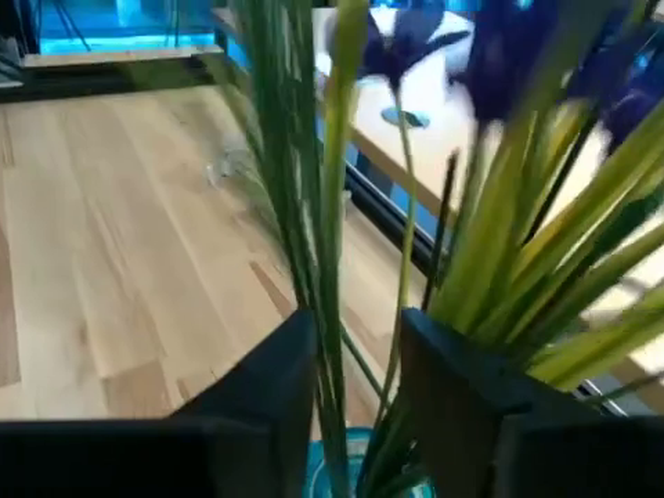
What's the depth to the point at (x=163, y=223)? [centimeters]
Looks like 42.4 cm.
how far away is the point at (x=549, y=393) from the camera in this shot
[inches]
I'd estimate 2.6 in.
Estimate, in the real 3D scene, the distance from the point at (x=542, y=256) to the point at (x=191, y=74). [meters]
Close to 0.702 m.
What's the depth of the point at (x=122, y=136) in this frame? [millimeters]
Close to 538 mm.
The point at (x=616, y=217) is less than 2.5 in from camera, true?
nope
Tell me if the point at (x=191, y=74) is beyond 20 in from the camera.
yep
